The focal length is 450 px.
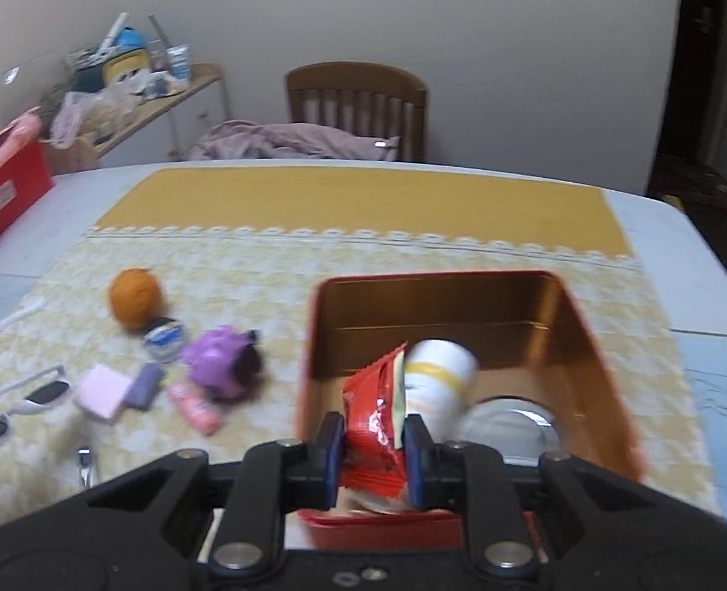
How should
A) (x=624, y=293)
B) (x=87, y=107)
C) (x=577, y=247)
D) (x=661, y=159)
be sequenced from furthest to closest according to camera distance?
1. (x=661, y=159)
2. (x=87, y=107)
3. (x=577, y=247)
4. (x=624, y=293)

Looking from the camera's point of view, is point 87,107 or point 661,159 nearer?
point 87,107

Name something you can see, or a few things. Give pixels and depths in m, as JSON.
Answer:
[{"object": "red packet", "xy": [374, 419], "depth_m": 0.133}, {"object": "red box", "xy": [565, 357], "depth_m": 0.314}]

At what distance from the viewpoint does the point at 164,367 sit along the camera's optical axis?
35.4cm

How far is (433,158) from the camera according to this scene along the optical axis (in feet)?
4.224

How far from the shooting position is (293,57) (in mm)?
1163

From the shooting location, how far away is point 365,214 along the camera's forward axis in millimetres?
519

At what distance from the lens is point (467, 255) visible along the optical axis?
1.476 ft

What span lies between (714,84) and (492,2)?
2.280 m

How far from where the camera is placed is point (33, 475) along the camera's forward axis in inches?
10.63

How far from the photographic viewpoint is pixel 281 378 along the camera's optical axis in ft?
1.126

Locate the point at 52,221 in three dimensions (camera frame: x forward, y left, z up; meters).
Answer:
(0.606, 0.496, 0.123)

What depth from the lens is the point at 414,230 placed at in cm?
48.9

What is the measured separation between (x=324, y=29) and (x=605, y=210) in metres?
0.941

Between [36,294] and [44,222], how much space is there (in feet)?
0.774

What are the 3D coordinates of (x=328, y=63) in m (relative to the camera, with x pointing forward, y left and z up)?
(1.122, 0.095, 0.620)

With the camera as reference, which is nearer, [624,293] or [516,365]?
[516,365]

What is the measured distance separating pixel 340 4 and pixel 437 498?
1257 mm
